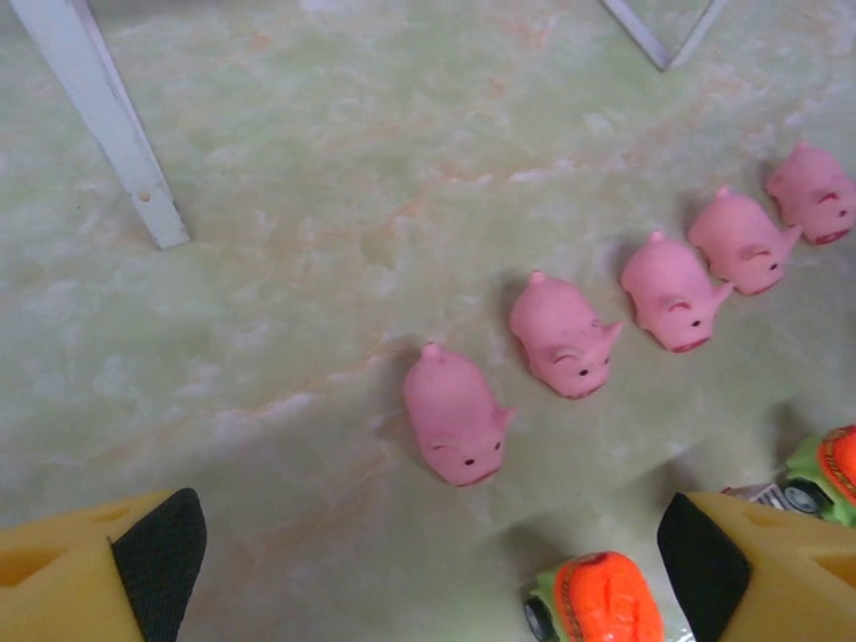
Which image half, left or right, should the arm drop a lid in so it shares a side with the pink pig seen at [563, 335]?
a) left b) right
b
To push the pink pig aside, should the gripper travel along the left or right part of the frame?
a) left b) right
b
